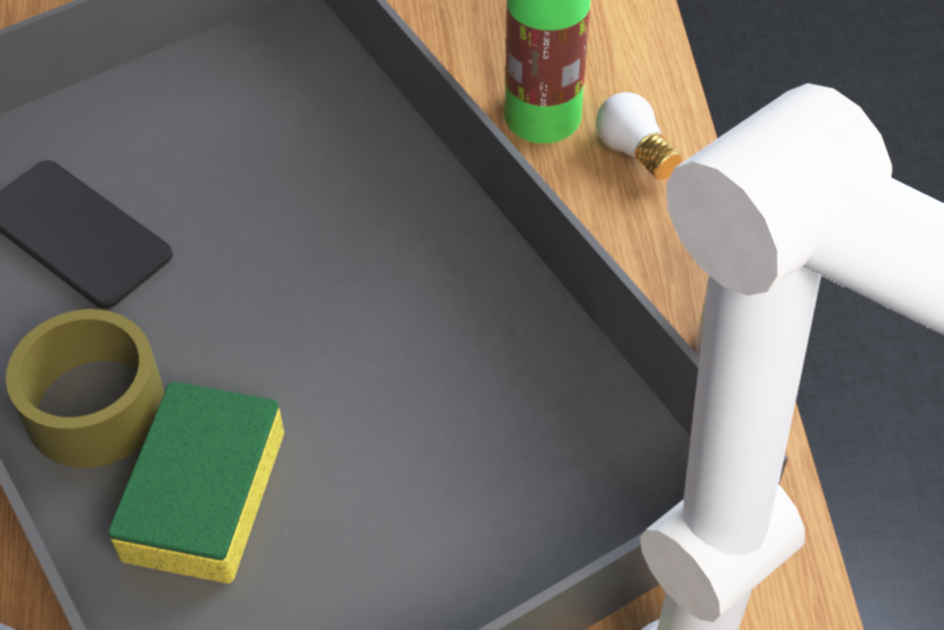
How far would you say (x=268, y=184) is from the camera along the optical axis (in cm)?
107.5

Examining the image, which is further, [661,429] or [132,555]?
[661,429]

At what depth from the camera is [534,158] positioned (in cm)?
109.3

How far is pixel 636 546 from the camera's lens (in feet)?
2.67

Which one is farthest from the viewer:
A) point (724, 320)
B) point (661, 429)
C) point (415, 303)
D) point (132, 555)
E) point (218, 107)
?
point (218, 107)

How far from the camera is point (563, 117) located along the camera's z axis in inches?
42.71

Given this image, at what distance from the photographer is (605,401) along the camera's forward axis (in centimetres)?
95.9

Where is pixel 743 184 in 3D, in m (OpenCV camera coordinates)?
(0.089, -0.043, 0.471)

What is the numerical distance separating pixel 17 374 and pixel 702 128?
1.765 ft

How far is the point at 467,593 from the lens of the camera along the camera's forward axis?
877mm

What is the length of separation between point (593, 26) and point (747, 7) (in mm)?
1391

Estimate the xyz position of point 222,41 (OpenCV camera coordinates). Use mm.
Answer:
(-202, -221, 1167)

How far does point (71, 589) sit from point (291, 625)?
139 mm

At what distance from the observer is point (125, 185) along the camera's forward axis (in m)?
1.07

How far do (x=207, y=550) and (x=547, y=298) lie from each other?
0.991 feet

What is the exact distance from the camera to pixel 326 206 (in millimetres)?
1062

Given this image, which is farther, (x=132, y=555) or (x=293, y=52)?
(x=293, y=52)

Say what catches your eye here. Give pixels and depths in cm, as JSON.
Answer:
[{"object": "sponge", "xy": [198, 482], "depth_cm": 88.1}, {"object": "phone", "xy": [80, 234], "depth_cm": 103.6}]
